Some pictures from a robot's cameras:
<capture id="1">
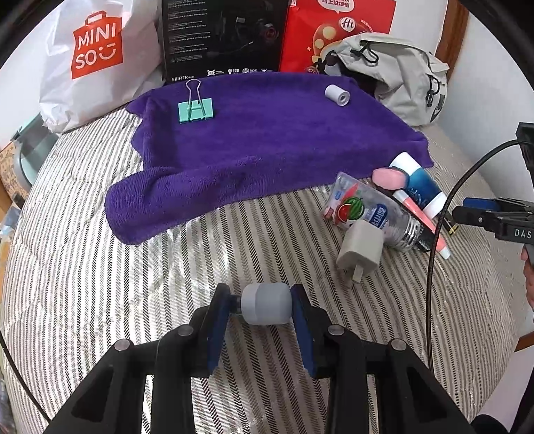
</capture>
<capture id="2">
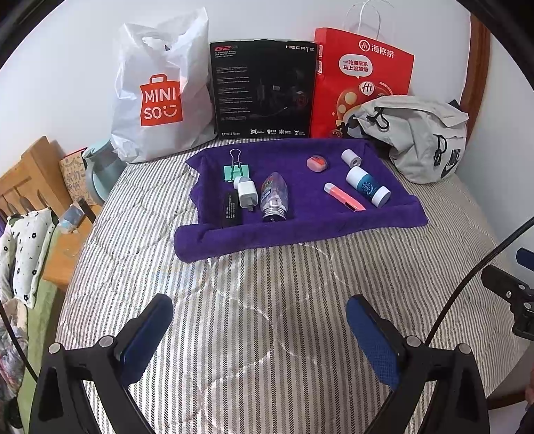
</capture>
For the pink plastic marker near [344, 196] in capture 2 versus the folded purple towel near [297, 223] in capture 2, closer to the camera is the folded purple towel.
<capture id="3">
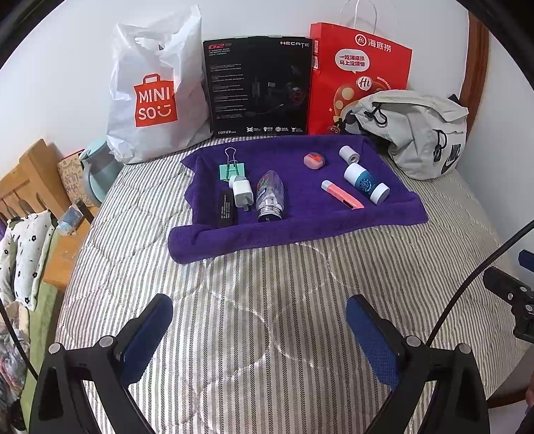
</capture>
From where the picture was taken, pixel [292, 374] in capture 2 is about 6.6 inches away.
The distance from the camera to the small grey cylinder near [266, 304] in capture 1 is 3.9 inches.
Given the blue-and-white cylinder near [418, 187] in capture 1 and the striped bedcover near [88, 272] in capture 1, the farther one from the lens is the blue-and-white cylinder.
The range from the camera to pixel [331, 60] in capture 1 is 12.4 inches.
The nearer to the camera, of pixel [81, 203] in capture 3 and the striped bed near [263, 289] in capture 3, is the striped bed near [263, 289] in capture 3.
